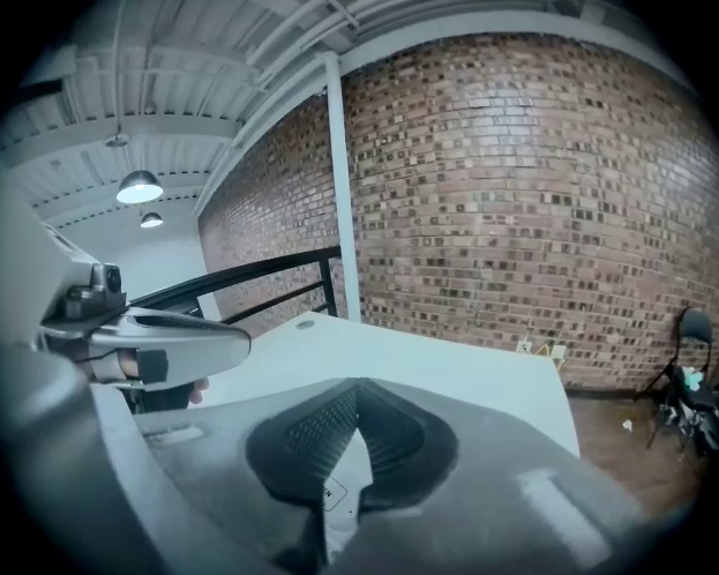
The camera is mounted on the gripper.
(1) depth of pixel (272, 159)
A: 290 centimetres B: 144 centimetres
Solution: B
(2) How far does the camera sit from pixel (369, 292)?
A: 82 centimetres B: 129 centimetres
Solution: B
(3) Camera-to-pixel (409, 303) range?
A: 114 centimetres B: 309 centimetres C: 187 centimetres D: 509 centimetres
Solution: A
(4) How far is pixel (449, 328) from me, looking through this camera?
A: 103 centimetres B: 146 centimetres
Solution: A
